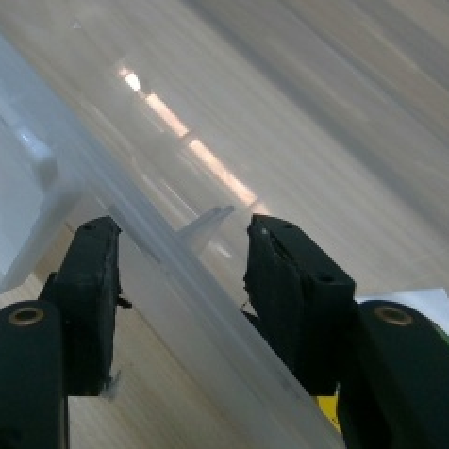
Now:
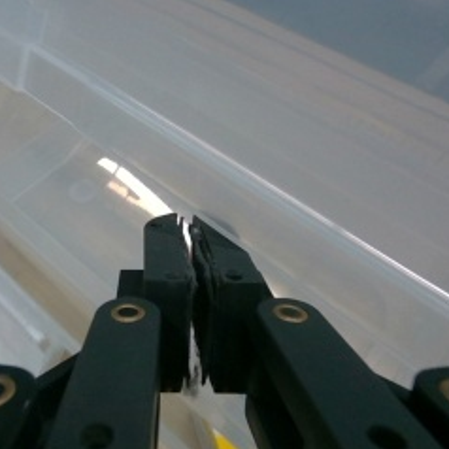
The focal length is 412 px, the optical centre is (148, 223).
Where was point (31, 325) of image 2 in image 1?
[36, 131]
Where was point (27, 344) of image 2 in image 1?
[25, 172]
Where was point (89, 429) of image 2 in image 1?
on the gripper
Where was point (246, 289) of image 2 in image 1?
on the gripper
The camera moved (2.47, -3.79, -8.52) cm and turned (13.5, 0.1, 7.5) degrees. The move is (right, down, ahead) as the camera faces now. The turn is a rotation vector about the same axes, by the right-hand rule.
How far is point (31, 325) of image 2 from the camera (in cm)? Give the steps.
Same point in image 1: (36, 131)
Lens distortion: small
Without the rotation = (36, 131) rotated by (-13.5, -0.1, -7.5) degrees = (33, 244)
Parallax in y = 244 - 325 = -81 px
Pixels from centre = 244 - 223 = 21 px
Depth = (focal length · move down - pixels from centre · move ahead) / parallax = (412 · (-3.79) - 21 · (-8.52)) / (-81) = (-1561.48 - (-178.92)) / (-81) = -1382.56 / (-81) = 17.1 cm
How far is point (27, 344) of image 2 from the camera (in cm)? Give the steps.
Same point in image 1: (25, 172)
Lens distortion: small
Without the rotation = (25, 172) rotated by (-13.5, -0.1, -7.5) degrees = (25, 286)
Parallax in y = 286 - 344 = -58 px
Pixels from centre = 286 - 223 = 63 px
Depth = (focal length · move down - pixels from centre · move ahead) / parallax = (412 · (-3.79) - 63 · (-8.52)) / (-58) = (-1561.48 - (-536.76)) / (-58) = -1024.72 / (-58) = 17.7 cm
